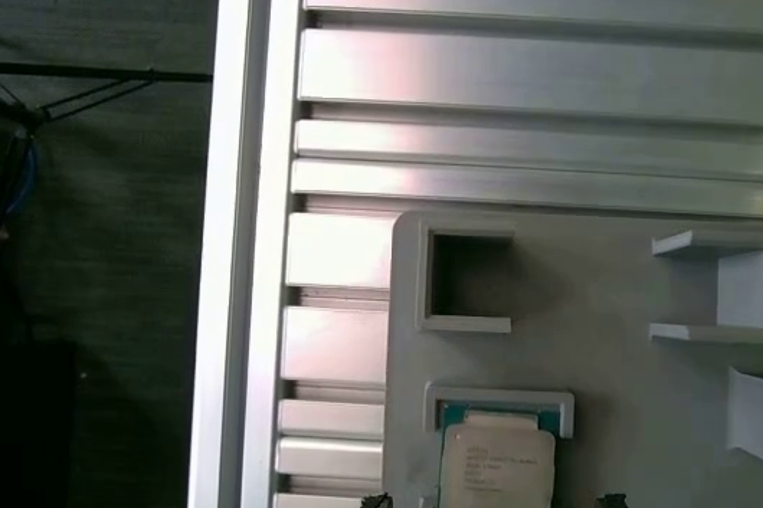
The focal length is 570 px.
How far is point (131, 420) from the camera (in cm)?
107.9
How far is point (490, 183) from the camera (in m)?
0.243
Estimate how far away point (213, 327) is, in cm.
24.3
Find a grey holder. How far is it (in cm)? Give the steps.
Position in the image: (746, 259)
Edges: (715, 342), (718, 233)
Span in pixels = √((718 - 715)² + (342 - 233)²) = 109 px
Real span ≈ 3.8 cm
Distance = focal length × real span / span in pixels = 570 × 3.8 / 109 = 19.9 cm
